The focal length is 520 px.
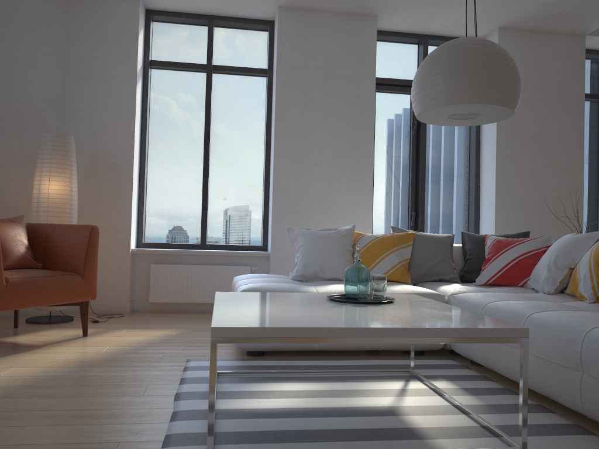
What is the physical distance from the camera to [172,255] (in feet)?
16.4

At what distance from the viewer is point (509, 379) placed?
2.84 metres

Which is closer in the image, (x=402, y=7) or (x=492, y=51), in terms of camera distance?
(x=492, y=51)

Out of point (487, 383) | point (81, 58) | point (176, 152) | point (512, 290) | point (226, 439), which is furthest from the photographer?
point (176, 152)

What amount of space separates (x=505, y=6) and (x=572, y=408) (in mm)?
4053

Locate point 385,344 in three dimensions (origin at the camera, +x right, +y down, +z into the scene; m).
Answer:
(0.54, 0.75, 3.24)

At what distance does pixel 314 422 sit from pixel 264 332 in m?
0.59

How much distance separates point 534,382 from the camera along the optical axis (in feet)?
7.82

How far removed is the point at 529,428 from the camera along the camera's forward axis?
80.4 inches

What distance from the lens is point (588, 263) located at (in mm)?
2936

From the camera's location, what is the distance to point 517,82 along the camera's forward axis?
276 cm

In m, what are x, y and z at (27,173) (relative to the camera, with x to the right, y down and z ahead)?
(-2.35, -0.44, 4.50)

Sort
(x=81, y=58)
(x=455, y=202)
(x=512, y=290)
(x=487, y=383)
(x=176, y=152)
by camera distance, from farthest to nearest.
(x=455, y=202) > (x=176, y=152) > (x=81, y=58) > (x=512, y=290) > (x=487, y=383)

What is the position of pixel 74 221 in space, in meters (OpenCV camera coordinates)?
(-1.86, -0.02, 4.30)

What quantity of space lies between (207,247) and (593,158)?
4.52 metres

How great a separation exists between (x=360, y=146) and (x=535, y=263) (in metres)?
2.10

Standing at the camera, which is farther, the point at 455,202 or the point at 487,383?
the point at 455,202

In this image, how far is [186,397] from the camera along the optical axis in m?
2.31

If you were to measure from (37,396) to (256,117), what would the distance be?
3.75 metres

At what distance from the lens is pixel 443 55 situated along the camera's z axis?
9.10 feet

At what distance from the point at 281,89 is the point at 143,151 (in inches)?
59.0

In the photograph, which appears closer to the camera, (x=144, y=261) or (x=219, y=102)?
(x=144, y=261)

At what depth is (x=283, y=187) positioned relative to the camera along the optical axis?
502 cm
